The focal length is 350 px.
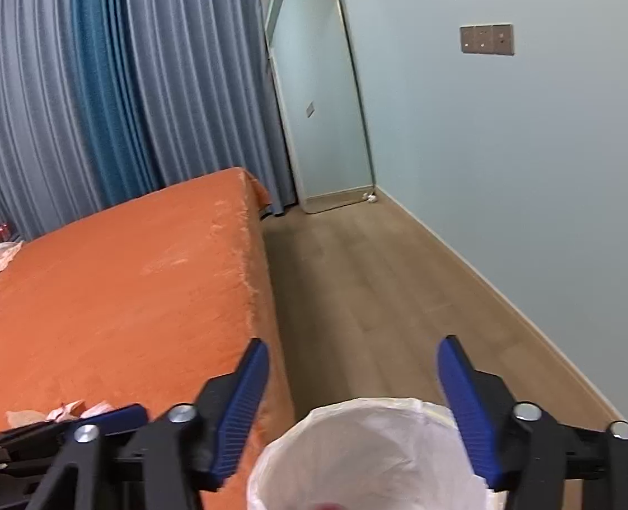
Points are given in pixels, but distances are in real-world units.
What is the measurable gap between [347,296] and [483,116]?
33.01 inches

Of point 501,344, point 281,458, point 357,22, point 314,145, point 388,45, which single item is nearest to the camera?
point 281,458

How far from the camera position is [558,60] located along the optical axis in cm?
55.8

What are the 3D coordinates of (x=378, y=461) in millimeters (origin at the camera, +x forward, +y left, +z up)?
(414, -82, -286)

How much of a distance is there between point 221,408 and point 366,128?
210.9 centimetres

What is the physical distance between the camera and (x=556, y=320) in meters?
0.82

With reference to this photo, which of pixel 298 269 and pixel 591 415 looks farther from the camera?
pixel 298 269

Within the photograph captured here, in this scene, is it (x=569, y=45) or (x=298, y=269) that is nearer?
(x=569, y=45)

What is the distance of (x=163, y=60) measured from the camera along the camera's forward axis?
1.61 m

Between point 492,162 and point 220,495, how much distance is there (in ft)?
3.57

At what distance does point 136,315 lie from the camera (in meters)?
0.68

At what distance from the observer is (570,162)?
64.1 cm

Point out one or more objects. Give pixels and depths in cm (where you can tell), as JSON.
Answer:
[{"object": "orange bedspread", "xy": [127, 286], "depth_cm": 79.4}, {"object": "tall mirror", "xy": [320, 102]}, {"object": "white plastic bag", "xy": [295, 448], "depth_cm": 34.4}]

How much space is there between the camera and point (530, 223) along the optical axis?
2.802ft

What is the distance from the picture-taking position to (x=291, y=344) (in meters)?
1.19

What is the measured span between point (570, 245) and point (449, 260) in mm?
683

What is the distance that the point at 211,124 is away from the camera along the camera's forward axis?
1870mm

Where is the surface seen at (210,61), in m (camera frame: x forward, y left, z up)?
(1.690, 0.613, 1.083)
